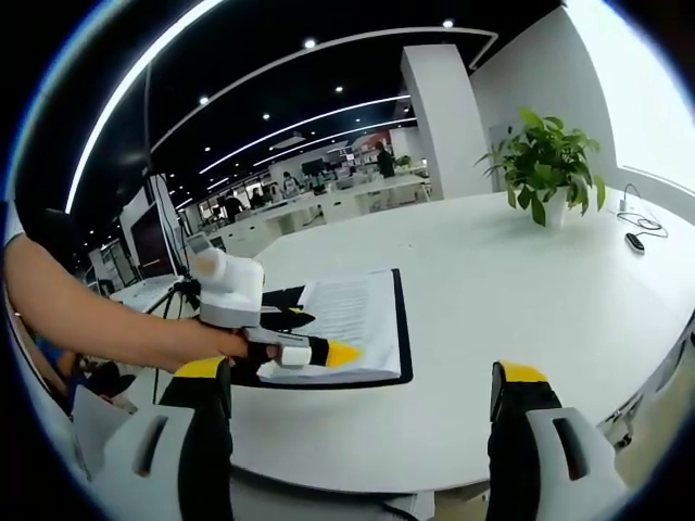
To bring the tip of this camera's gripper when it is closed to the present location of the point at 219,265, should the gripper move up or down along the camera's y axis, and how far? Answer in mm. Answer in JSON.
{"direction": "up", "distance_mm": 62}

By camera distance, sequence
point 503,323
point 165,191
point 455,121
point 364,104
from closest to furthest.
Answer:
1. point 503,323
2. point 455,121
3. point 165,191
4. point 364,104

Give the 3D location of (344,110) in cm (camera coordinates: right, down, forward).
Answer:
(-27.5, -355.5, 438.5)

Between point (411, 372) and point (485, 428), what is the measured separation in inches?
4.89

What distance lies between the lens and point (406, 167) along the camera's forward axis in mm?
5237

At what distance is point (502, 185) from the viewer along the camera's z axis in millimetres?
2851

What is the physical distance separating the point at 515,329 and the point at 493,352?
0.057 meters

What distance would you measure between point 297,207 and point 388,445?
2.853 m

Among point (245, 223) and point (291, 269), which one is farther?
point (245, 223)

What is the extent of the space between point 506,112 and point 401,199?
9.708 ft

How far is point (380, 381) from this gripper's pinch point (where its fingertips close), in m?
0.168

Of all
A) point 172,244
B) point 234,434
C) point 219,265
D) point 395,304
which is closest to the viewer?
point 219,265

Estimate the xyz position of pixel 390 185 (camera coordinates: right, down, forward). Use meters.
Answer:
(0.395, -0.943, 2.563)

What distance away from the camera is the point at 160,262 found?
527 mm

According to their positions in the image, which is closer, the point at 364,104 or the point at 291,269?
the point at 291,269

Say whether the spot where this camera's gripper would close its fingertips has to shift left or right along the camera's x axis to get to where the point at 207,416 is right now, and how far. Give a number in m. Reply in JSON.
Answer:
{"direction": "left", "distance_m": 0.057}

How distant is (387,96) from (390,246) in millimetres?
5364

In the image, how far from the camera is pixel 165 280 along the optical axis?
0.525 meters

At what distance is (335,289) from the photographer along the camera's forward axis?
50.2 centimetres

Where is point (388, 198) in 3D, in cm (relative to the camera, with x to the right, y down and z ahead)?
(67.9, -145.3, 478.4)

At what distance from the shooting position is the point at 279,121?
4.146m

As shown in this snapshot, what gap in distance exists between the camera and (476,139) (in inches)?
90.49

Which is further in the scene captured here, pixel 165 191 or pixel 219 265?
pixel 165 191

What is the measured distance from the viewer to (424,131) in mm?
2578

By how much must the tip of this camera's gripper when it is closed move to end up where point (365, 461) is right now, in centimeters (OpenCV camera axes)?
(0.5, 13.8, 4.3)

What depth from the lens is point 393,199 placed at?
188.71 inches

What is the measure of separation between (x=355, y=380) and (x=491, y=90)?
402.6 centimetres
